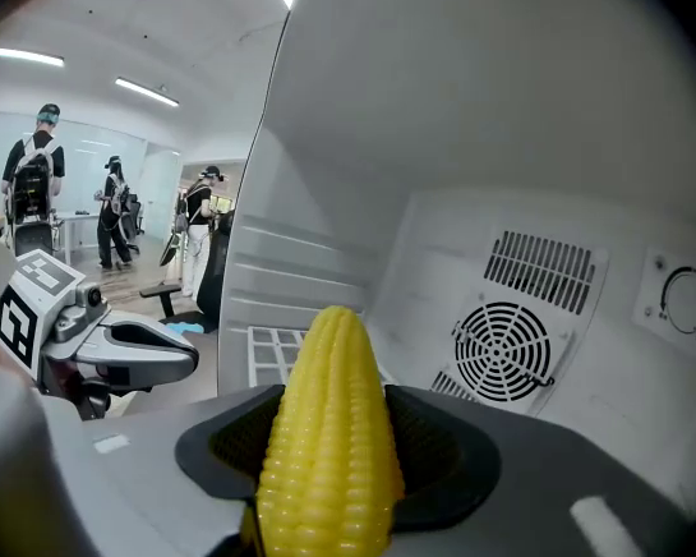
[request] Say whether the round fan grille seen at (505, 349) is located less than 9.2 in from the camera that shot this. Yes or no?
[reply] yes
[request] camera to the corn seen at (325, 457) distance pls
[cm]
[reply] about 5.7 cm
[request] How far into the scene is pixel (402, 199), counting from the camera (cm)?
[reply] about 25.6 cm
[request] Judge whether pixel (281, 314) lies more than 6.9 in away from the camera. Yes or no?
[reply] yes
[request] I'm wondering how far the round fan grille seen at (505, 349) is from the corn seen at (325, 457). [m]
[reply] about 0.167 m
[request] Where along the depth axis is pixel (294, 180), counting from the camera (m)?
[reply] about 0.197 m
